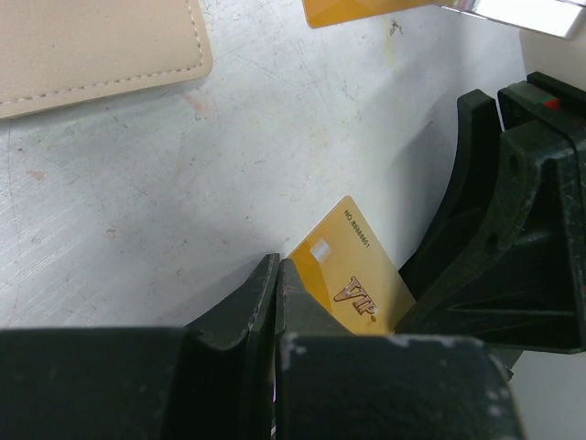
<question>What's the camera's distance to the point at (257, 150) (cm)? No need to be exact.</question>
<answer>14 centimetres</answer>
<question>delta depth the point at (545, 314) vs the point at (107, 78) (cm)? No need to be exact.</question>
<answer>6 centimetres</answer>
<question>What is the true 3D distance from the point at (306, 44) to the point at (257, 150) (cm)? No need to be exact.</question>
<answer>5 centimetres</answer>
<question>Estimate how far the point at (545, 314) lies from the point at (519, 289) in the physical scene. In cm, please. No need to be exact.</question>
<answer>2 centimetres</answer>
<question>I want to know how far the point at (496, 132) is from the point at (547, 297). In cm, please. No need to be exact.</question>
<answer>7 centimetres</answer>
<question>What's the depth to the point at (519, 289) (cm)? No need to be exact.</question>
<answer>15 centimetres</answer>
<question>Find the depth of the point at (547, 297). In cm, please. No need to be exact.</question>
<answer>15 centimetres</answer>
